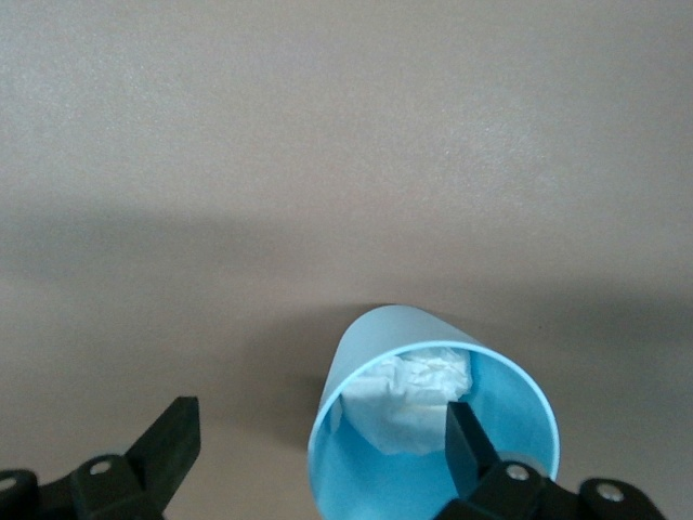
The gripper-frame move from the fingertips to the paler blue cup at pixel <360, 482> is 1 cm to the right, 2 cm down and 0 cm back.
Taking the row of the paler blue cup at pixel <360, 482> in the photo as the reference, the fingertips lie above it.
